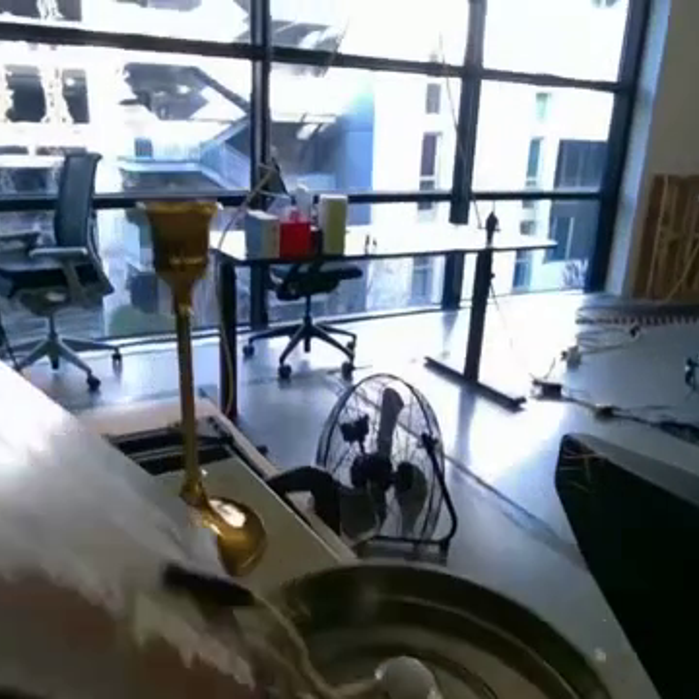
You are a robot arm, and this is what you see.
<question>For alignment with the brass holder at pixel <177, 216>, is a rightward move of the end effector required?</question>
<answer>No.</answer>
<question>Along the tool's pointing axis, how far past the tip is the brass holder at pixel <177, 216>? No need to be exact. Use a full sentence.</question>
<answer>The approach-axis offset between the TCP and the brass holder at pixel <177, 216> is 15 centimeters.</answer>
